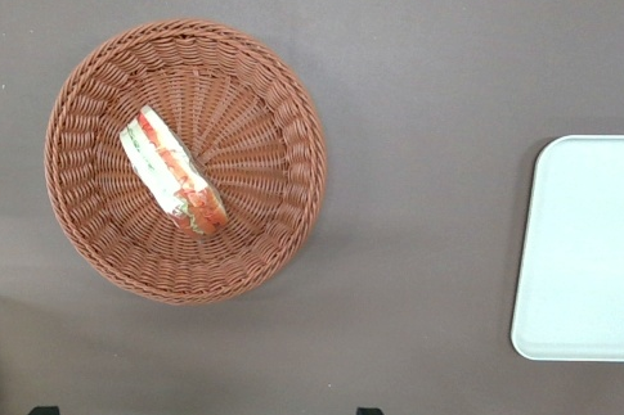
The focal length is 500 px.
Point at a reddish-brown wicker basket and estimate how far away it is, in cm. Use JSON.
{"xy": [266, 230], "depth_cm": 57.1}
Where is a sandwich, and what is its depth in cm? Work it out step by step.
Pixel: (171, 170)
Edge pixels: (150, 190), (191, 160)
Apparent span = √((191 − 150)² + (190 − 160)²) = 51 px
Physical span ≈ 4.9 cm
Depth = focal length × physical span / apparent span = 500 × 4.9 / 51 = 48.0 cm
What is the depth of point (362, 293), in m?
0.60
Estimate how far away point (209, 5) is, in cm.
52.9
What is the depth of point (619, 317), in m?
0.59
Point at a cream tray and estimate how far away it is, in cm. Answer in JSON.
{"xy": [592, 249], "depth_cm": 57.1}
